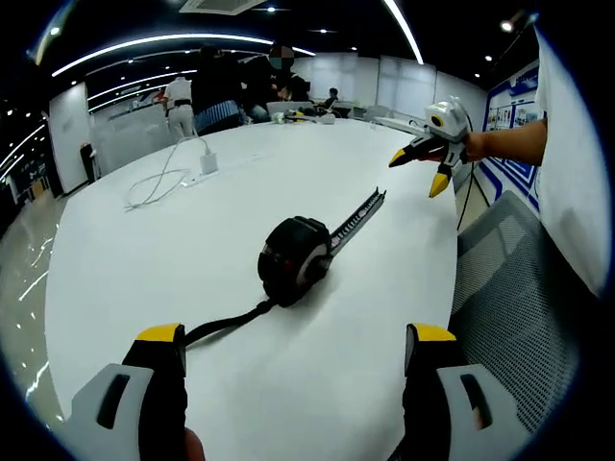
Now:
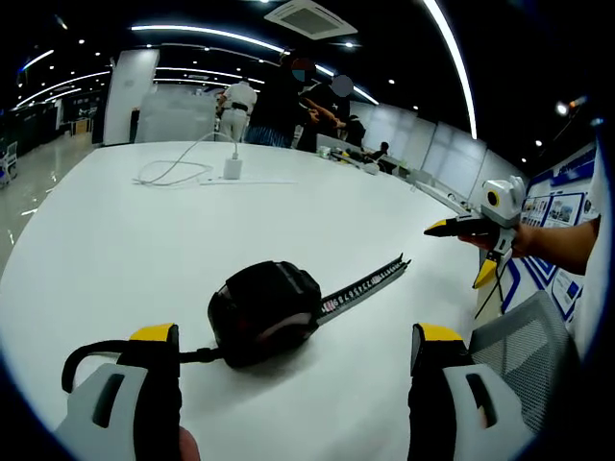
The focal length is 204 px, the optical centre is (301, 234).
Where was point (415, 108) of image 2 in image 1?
[354, 49]
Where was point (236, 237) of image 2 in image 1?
[241, 217]
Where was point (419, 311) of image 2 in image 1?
[405, 229]
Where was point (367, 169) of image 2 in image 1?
[324, 121]
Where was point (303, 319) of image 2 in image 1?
[322, 250]
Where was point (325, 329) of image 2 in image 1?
[338, 259]
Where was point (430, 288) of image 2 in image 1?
[410, 209]
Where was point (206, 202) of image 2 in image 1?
[200, 199]
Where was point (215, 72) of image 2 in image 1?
[145, 79]
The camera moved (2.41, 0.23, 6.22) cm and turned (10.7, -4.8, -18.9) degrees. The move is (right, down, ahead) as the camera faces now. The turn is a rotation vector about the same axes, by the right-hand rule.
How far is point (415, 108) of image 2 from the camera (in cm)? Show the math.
Same point in image 1: (354, 49)
Lens distortion: too large to triangulate
Depth ≈ 434.8 cm
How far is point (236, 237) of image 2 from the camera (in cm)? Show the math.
Same point in image 1: (241, 217)
Lens distortion: small
Without the rotation = (241, 217) rotated by (-10.7, 4.8, 18.9) degrees = (262, 239)
Disparity in x = 262 − 236 = 26 px
Pixels from centre = 262 − 301 = -39 px
Depth = (focal length × move right − pixels from centre × move ahead) ÷ disparity = (204 × 2.41 − (-39) × 6.22) ÷ 26 = (491.64 − (-242.58)) ÷ 26 = 734.22 ÷ 26 = 28.2 cm
